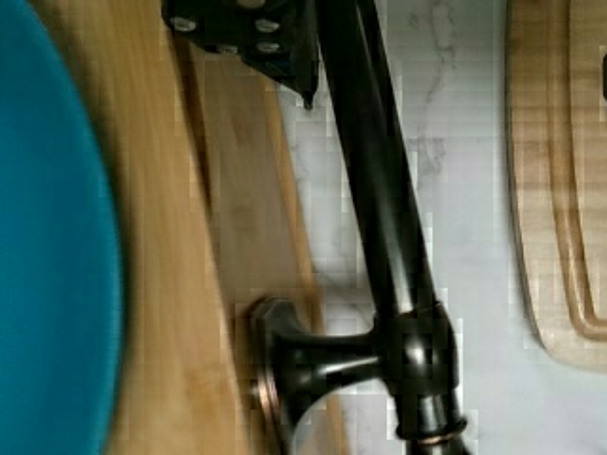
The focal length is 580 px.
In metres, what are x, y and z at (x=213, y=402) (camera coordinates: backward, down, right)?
(-0.164, 0.048, -0.025)

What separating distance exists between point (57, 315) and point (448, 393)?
120 millimetres

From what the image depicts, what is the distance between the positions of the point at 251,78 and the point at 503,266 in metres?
0.144

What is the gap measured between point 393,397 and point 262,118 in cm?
13.1

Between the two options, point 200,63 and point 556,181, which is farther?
point 556,181

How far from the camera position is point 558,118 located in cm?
25.0

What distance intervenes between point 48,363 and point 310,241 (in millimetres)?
150

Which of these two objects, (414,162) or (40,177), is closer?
(40,177)

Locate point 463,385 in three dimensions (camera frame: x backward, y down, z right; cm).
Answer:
(-27.8, 7.6, 7.7)

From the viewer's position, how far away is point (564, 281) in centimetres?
25.1

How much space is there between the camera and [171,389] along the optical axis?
167 mm

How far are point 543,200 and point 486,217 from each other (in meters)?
0.029

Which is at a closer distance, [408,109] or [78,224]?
[78,224]

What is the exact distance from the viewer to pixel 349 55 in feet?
0.640

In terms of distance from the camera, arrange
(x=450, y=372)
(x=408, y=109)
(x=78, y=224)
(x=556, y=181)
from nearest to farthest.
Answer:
(x=78, y=224)
(x=450, y=372)
(x=556, y=181)
(x=408, y=109)

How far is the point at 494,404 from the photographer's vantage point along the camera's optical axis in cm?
27.5

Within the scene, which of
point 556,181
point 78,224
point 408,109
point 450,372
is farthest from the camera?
point 408,109

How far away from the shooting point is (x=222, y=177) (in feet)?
0.640

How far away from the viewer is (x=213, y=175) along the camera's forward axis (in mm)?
186

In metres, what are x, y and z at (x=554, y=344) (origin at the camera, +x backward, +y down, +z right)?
(-0.252, 0.051, 0.110)

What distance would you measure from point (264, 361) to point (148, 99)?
0.280 feet

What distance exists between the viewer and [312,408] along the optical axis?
0.199 metres

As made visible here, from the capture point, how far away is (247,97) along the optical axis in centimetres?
24.2
